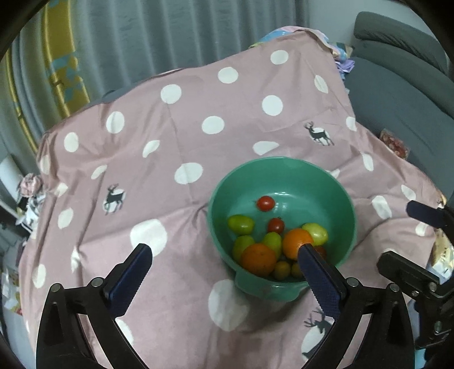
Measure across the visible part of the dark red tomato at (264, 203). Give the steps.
Real size ≈ 2.9 cm
Endpoints: (259, 209), (271, 197)
Size in pixels = √((271 − 259)² + (209 − 197)²) = 17 px
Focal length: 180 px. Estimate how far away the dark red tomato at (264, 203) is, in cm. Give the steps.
Depth = focal length × real size ÷ size in pixels = 180 × 2.9 ÷ 17 = 30.7 cm
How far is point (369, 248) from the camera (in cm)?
21.3
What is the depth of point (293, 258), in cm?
20.9
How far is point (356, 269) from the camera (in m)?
0.20
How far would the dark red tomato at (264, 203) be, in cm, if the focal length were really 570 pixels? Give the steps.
Depth = focal length × real size ÷ size in pixels = 570 × 2.9 ÷ 17 = 97.2 cm
